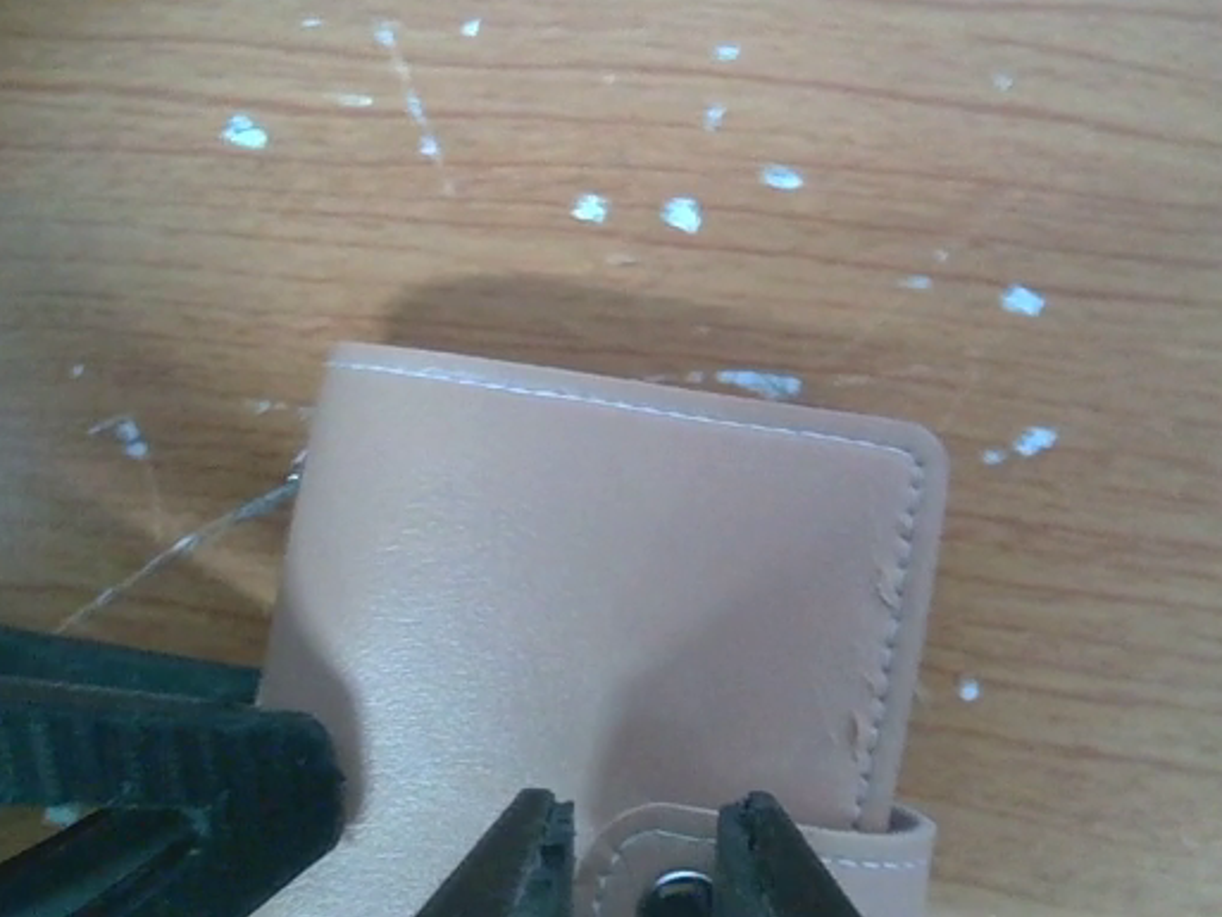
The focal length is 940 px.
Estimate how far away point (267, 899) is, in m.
0.101
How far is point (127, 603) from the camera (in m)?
0.134
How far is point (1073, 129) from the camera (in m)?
0.117
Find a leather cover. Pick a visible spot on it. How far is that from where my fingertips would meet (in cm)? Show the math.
Where the fingertips would meet: at (654, 830), depth: about 9.6 cm
Leather cover: at (632, 599), depth: about 10.6 cm
Ahead = object depth - fingertip depth = 10.6 - 9.6 = 1.0 cm
Right of the fingertips: about -0.2 cm
Down from the fingertips: about -2.3 cm
Total distance = sqrt(ahead^2 + right^2 + down^2) = sqrt(1.0^2 + (-0.2)^2 + (-2.3)^2) = 2.5 cm
